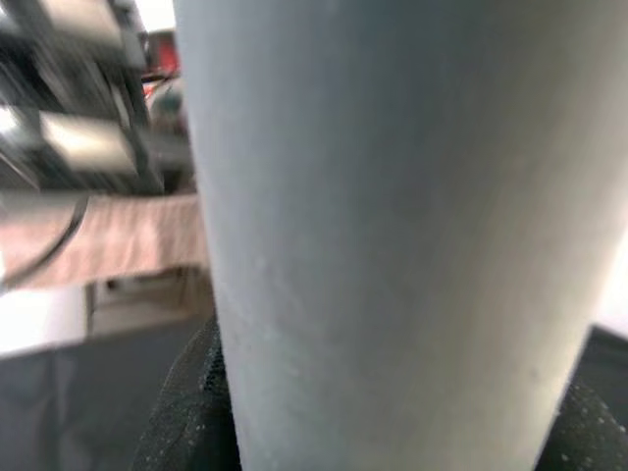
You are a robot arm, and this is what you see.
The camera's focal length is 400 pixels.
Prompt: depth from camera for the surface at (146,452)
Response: 6.0 cm or so.

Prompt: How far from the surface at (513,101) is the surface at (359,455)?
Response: roughly 5.5 cm

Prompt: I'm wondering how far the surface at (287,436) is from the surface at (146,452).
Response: Approximately 2.2 cm.

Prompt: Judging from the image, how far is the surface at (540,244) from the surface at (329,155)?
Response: It comes to 2.8 cm.

